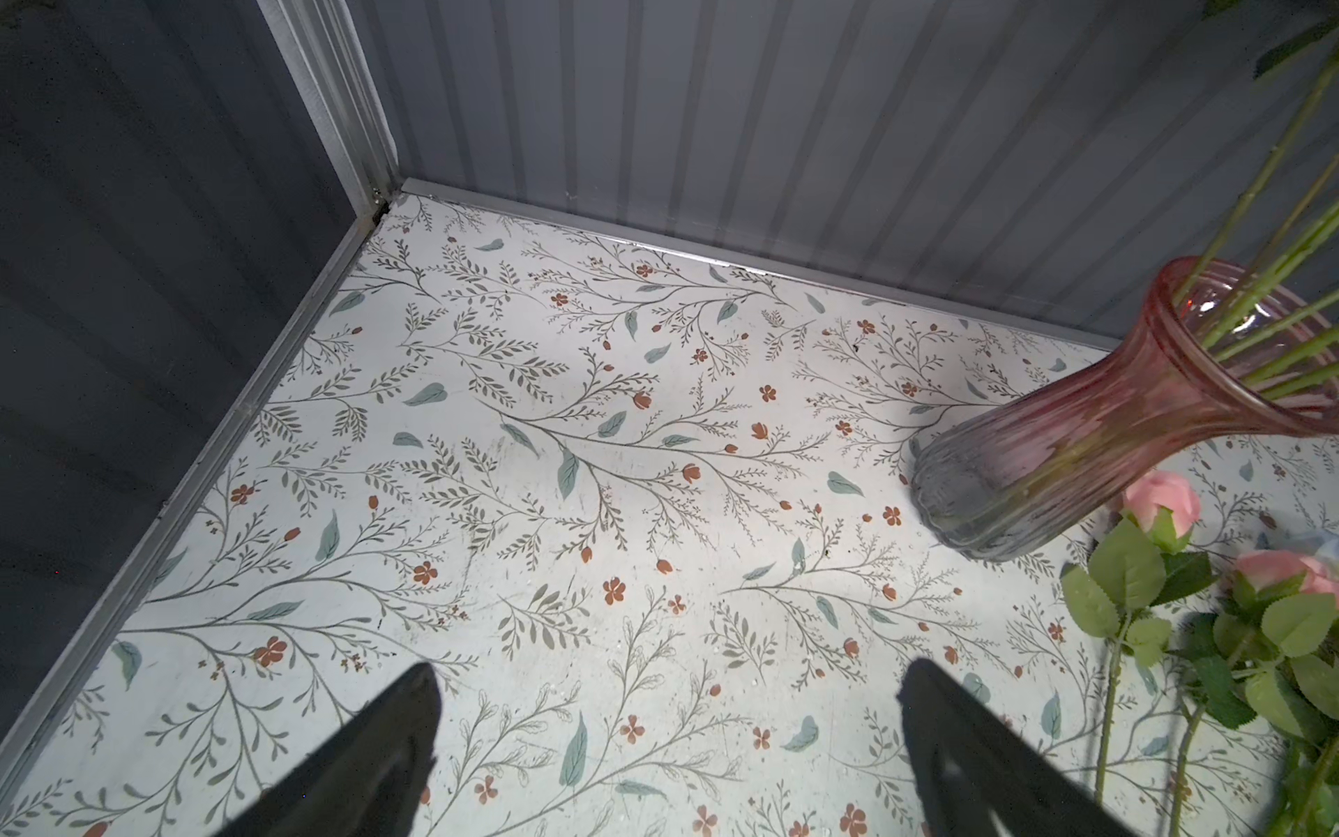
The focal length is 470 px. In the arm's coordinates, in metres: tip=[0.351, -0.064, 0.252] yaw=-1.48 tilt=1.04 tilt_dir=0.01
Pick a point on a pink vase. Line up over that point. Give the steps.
Pink vase: pixel (1020, 472)
Spot straight below the gripper: (612, 724)
Gap right in the picture ≈ 0.260 m
Gap up in the picture ≈ 0.130 m
Picture right, in the arm's axes = (cos(yaw), sin(yaw)) = (cos(-1.48), sin(-1.48)) = (0.091, -0.996)
Picture up, in the arm's axes = (-sin(yaw), cos(yaw)) = (0.996, 0.091)
Move = gap right * picture right + gap up * picture up = 0.260 * (0.091, -0.996) + 0.130 * (0.996, 0.091) = (0.153, -0.247) m
New position = tip + move = (0.351, -0.064) + (0.153, -0.247) = (0.504, -0.311) m
Distance to move = sqrt(0.153^2 + (-0.247)^2) = 0.291 m
Lined up to begin with (within 0.02 m)? 0.291 >= 0.02, so no
